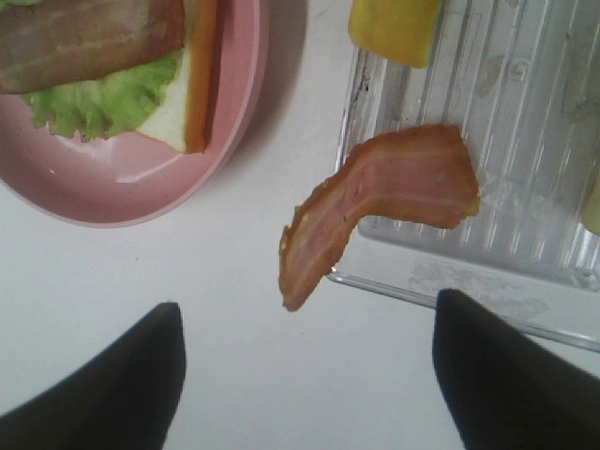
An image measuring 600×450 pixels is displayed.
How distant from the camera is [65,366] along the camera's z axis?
33.2 centimetres

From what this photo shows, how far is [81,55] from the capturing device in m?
0.24

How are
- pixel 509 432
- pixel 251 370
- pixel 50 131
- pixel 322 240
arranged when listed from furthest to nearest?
pixel 251 370, pixel 50 131, pixel 322 240, pixel 509 432

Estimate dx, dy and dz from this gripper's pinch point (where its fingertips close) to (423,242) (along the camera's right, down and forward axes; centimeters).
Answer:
(6.3, -1.4, 12.2)

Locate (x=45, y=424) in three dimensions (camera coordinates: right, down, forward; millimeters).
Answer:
(-37, 31, 69)

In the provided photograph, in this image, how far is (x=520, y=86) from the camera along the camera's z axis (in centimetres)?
21.5

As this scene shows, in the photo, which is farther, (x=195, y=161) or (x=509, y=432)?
(x=195, y=161)

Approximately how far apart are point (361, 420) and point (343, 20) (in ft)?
0.72

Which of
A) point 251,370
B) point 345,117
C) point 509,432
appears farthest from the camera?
point 251,370

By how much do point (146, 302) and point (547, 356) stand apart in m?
0.26

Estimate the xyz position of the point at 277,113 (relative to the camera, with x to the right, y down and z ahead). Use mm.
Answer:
(-12, -51, 252)

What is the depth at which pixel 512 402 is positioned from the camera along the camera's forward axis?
8.3cm

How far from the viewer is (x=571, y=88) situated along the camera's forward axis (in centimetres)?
21.0

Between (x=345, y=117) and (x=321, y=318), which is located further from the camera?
(x=321, y=318)

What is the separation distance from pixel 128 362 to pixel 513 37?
0.680ft

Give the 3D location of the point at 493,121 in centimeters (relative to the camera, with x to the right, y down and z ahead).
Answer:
(9.1, -4.1, 22.1)

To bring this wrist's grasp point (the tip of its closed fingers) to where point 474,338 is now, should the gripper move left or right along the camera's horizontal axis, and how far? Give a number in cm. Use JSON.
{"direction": "right", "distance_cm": 3.6}

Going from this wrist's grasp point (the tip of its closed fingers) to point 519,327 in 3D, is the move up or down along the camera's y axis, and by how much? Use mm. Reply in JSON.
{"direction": "down", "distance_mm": 28}

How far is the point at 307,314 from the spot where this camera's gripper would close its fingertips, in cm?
15.2

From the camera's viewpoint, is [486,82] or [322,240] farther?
[486,82]

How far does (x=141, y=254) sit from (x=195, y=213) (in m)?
0.05

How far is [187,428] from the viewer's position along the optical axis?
0.31m

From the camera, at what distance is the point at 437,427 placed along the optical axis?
259 mm

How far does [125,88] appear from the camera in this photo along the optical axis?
244 millimetres

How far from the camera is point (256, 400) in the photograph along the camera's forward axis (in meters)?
0.29

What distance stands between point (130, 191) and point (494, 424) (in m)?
0.24
